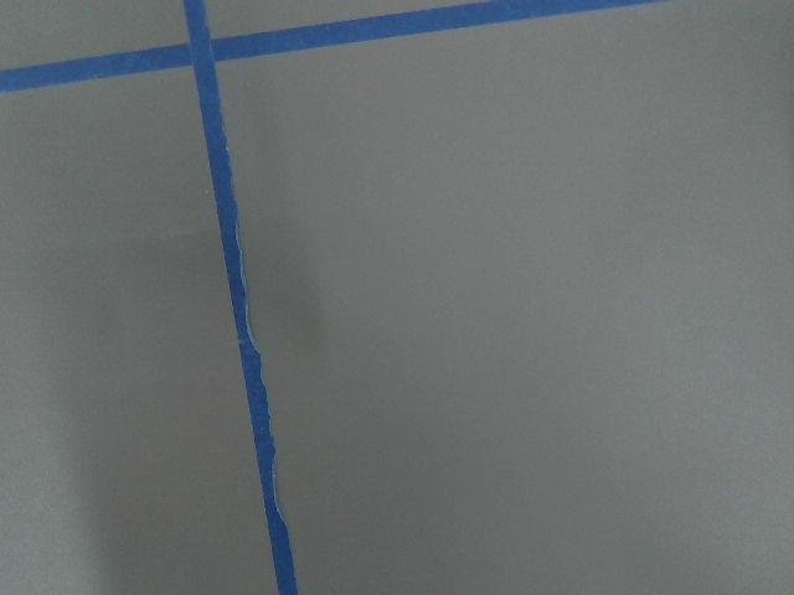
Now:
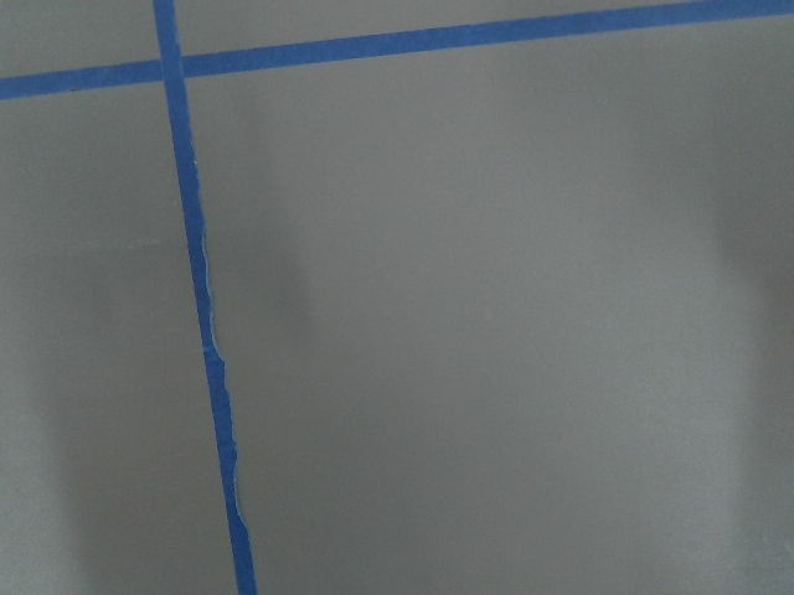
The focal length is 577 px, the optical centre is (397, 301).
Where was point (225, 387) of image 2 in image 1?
[261, 381]
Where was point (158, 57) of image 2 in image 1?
[187, 41]
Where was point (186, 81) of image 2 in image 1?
[216, 65]
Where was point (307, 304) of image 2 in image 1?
[344, 294]
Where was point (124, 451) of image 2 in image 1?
[160, 448]
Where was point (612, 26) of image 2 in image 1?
out of view
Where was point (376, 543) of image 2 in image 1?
[419, 539]
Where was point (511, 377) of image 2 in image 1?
[557, 366]
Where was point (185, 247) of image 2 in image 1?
[218, 237]
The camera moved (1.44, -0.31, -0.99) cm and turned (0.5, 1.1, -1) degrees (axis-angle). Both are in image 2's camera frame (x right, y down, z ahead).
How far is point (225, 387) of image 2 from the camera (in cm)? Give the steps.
In image 1: (261, 381)
Lens distortion: small
Corrected for the turn = (261, 381) rotated by (-0.5, -1.1, 1) degrees = (248, 384)
Parallax in x = 248 - 225 = 23 px
Pixels from centre = 248 - 397 = -149 px
Depth = (focal length · move right - pixels from centre · move ahead) / parallax = (577 · 1.44 - (-149) · (-0.99)) / 23 = (830.88 - 147.51) / 23 = 683.37 / 23 = 29.7 cm
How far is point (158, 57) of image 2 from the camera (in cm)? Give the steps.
In image 1: (187, 41)
Lens distortion: small
Corrected for the turn = (187, 41) rotated by (-0.5, -1.1, 1) degrees = (180, 41)
Parallax in x = 180 - 158 = 22 px
Pixels from centre = 180 - 397 = -217 px
Depth = (focal length · move right - pixels from centre · move ahead) / parallax = (577 · 1.44 - (-217) · (-0.99)) / 22 = (830.88 - 214.83) / 22 = 616.05 / 22 = 28.0 cm
